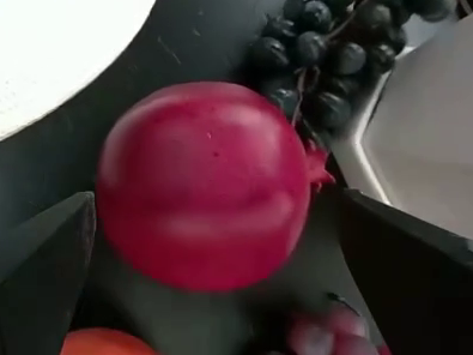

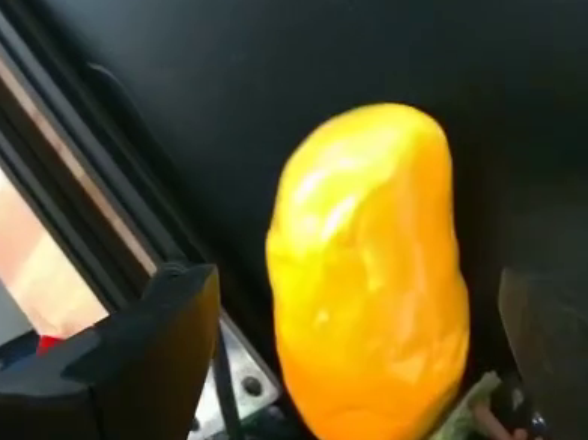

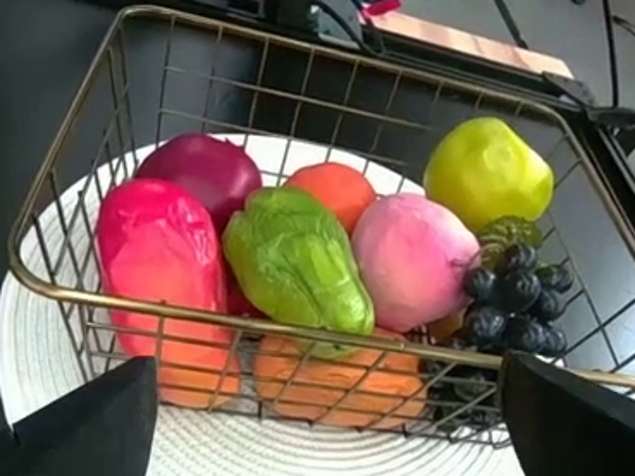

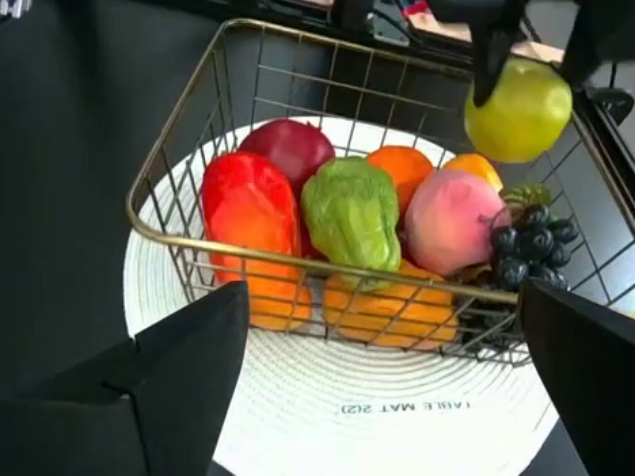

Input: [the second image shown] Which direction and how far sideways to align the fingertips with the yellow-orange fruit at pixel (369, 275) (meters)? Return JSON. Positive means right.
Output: {"right_m": 0.004}
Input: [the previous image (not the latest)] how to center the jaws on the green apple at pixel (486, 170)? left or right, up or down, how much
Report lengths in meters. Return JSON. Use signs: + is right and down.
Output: {"right_m": 0.100, "down_m": -0.007}
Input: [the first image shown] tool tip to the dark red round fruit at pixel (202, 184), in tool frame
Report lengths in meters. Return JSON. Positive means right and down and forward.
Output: {"right_m": -0.006, "down_m": -0.008, "forward_m": 0.002}
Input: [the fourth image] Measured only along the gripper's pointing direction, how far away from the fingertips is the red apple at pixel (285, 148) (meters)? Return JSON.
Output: {"estimate_m": 0.227}
